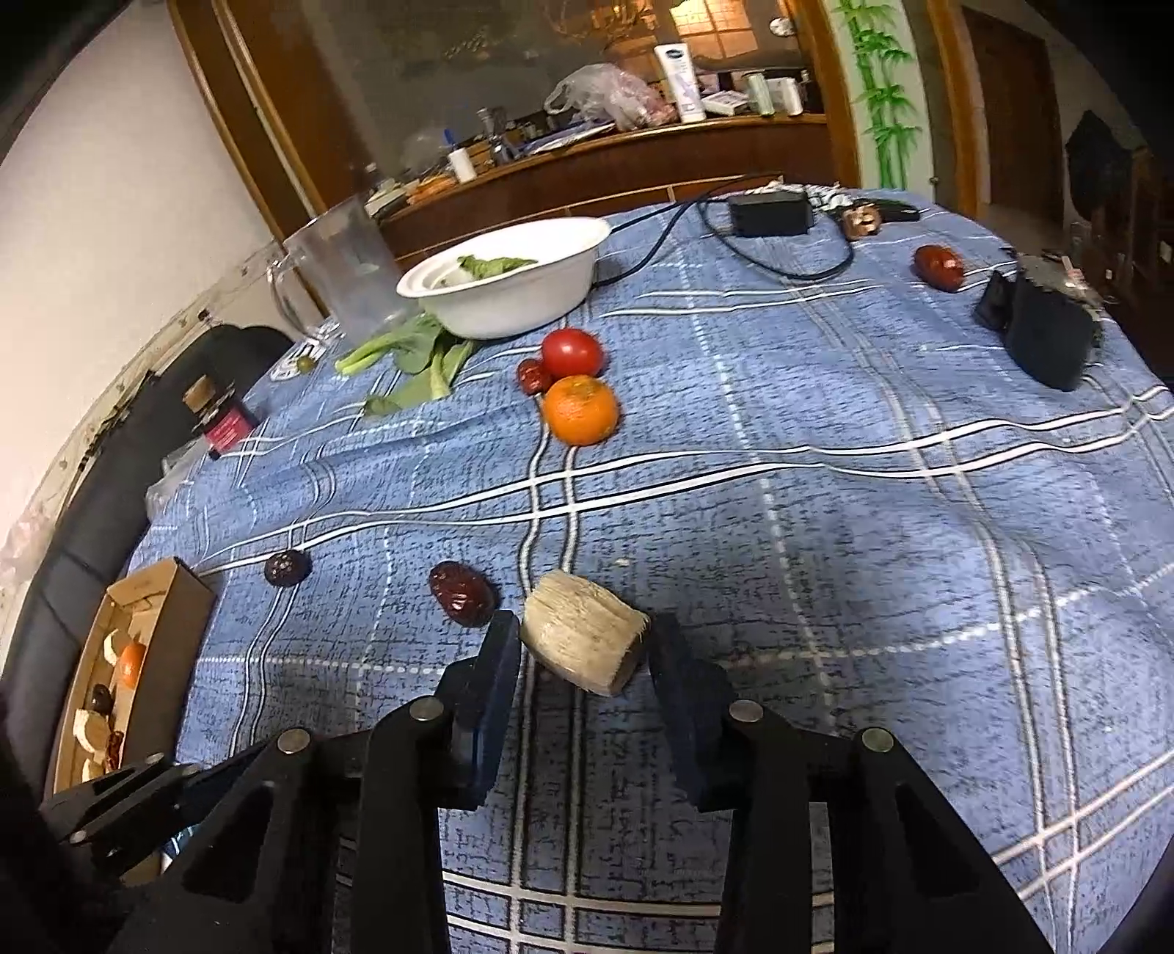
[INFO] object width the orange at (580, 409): 1.2 inches
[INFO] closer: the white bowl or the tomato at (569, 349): The tomato
